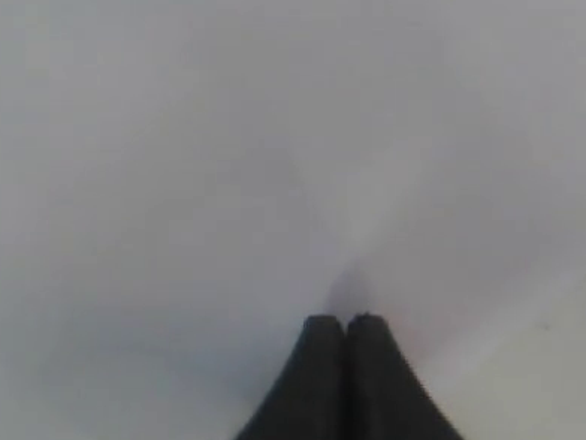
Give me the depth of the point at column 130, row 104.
around 11.4 cm
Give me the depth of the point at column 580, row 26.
around 13.4 cm
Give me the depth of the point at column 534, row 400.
around 14.3 cm
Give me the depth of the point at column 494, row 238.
around 13.5 cm
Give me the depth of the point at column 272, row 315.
around 12.6 cm
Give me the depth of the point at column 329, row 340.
around 10.6 cm
